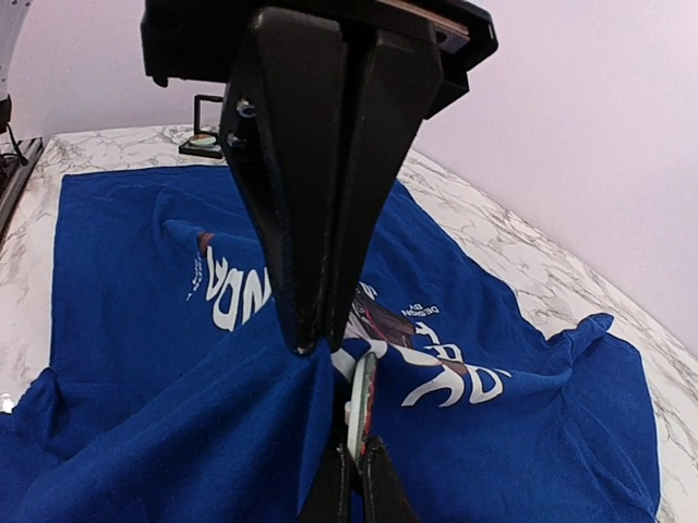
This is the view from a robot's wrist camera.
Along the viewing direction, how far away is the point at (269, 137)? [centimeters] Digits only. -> 7.2
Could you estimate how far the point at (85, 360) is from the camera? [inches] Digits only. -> 7.4
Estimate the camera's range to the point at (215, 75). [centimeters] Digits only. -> 9.6
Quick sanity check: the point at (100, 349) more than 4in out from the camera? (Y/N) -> Y.
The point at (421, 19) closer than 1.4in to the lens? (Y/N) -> N.
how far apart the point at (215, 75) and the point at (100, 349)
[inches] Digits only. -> 7.6
